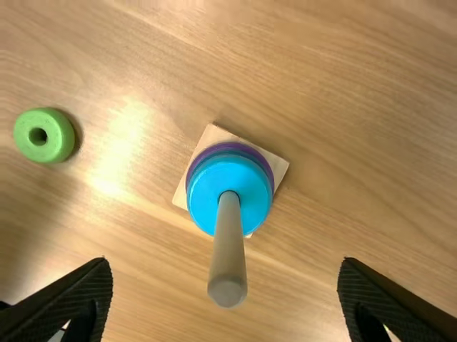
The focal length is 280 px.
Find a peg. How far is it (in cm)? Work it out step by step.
Location: (229, 249)
Edges: (213, 250), (244, 250)
Size in the image = 244 - 213 = 31 px
Physical size ≈ 1.3 cm
Depth = focal length × physical size / size in the image = 280 × 1.3 / 31 = 11.7 cm
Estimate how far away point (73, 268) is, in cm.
30.0
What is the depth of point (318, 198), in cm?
27.8
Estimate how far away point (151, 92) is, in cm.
26.1
